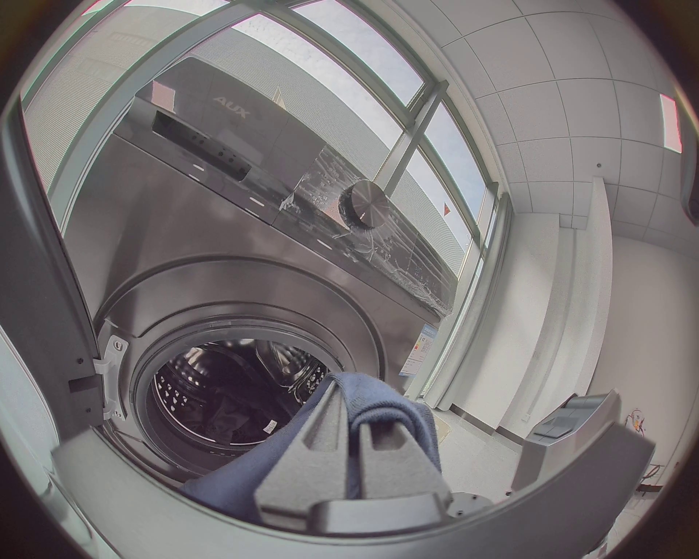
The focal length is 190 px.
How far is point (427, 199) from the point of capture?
1413mm

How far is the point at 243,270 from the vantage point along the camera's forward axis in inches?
7.02

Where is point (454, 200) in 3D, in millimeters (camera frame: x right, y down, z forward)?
(1026, -770, 1640)

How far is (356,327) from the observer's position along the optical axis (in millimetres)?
264

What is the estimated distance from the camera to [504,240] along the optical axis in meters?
2.031

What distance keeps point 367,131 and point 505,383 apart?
2.643 m

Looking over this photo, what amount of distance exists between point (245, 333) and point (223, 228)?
0.362 ft

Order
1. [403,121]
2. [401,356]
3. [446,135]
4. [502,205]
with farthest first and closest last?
[502,205] > [446,135] > [403,121] > [401,356]

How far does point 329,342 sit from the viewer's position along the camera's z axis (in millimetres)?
249

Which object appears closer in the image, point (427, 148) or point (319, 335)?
point (319, 335)

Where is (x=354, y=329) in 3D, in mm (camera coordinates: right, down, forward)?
(7, 72, 264)

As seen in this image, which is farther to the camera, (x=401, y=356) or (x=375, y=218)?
(x=401, y=356)

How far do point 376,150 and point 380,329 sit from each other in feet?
4.226

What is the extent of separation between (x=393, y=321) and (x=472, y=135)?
2470 millimetres

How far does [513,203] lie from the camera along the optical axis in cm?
212.4

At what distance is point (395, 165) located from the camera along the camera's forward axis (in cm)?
105.6

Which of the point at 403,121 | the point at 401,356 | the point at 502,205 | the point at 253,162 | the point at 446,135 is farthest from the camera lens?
the point at 502,205

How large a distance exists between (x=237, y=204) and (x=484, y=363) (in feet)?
8.116

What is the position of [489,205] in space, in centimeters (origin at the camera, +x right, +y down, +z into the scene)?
(180.7, -94.7, 201.6)

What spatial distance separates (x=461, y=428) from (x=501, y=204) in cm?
279.2

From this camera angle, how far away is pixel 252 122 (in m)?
0.141

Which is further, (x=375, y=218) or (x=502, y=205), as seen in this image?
(x=502, y=205)

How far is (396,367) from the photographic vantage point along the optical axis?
320mm
